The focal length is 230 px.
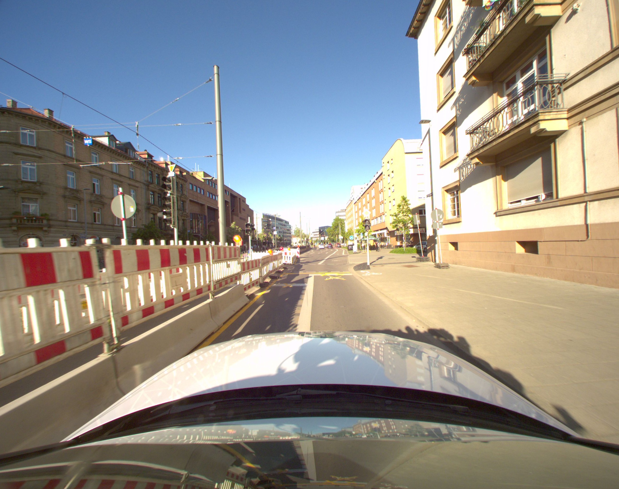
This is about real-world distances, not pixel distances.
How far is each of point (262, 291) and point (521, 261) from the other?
352 inches

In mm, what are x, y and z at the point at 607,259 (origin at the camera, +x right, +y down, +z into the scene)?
(7147, 401, 5645)

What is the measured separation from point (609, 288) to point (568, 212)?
7.03 ft

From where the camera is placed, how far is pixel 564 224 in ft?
21.7

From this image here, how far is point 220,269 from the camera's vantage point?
5.13 m

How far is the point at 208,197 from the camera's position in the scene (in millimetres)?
61682

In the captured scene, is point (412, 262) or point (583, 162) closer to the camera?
point (583, 162)

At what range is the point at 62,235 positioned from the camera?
85.3ft

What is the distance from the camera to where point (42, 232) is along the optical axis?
2443 centimetres

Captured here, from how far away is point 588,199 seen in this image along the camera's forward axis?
5.97 m

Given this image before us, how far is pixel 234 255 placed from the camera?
615cm

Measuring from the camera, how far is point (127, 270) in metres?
2.59

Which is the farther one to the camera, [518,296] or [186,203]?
[186,203]

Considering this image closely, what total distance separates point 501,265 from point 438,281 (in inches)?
129

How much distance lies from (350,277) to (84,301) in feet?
28.5

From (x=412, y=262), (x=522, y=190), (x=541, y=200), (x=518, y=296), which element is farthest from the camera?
(x=412, y=262)

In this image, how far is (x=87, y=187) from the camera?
29169 mm

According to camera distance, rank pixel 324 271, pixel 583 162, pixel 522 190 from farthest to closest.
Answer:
pixel 324 271, pixel 522 190, pixel 583 162

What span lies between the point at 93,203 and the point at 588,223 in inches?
1687

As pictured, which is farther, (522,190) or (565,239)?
(522,190)

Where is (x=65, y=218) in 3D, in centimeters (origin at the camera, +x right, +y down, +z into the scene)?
(-2835, -283, 2646)

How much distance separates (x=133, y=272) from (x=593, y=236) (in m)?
9.80

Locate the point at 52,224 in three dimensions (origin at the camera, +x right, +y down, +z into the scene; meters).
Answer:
(-28.33, -1.95, 25.07)
